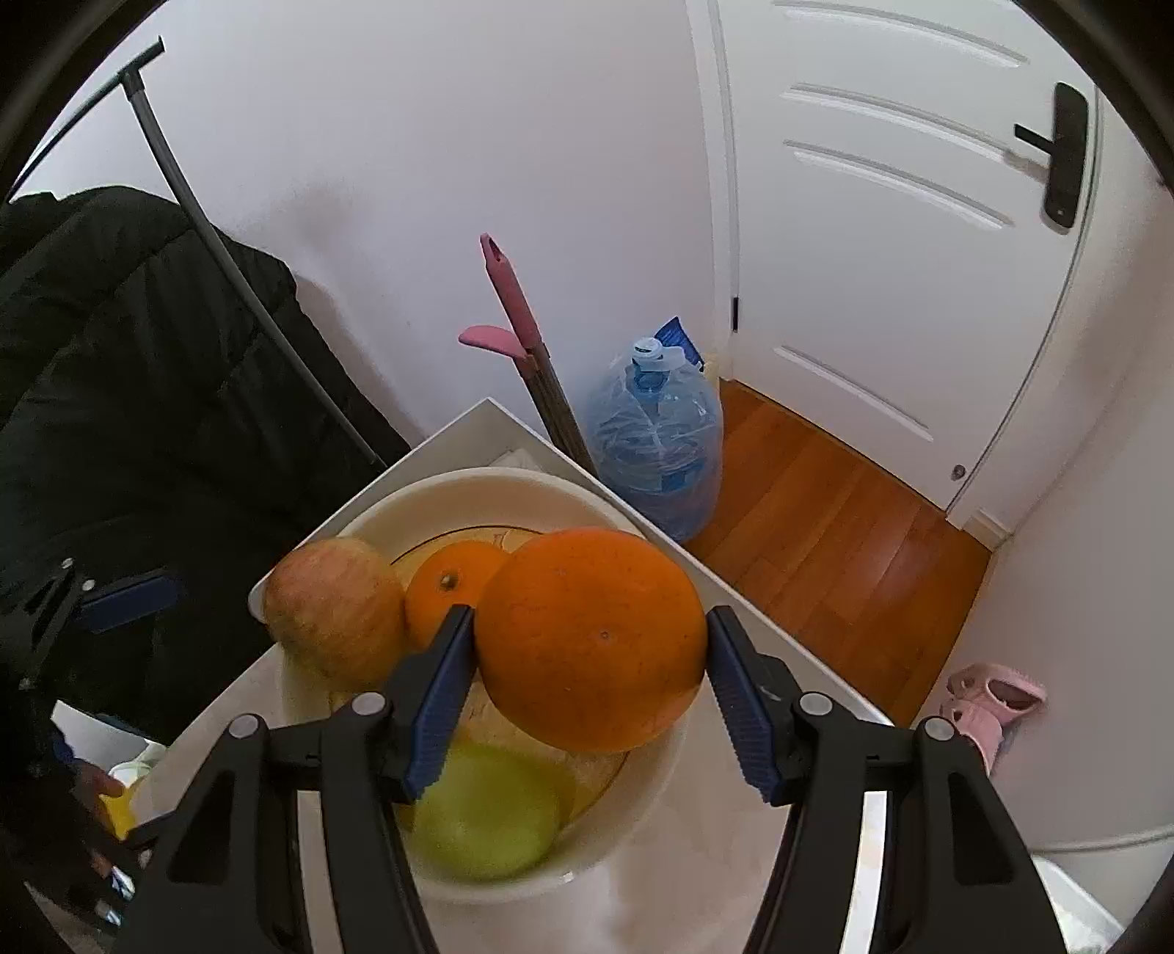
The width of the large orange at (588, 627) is 5.6 cm.
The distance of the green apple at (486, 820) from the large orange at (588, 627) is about 8.2 cm.
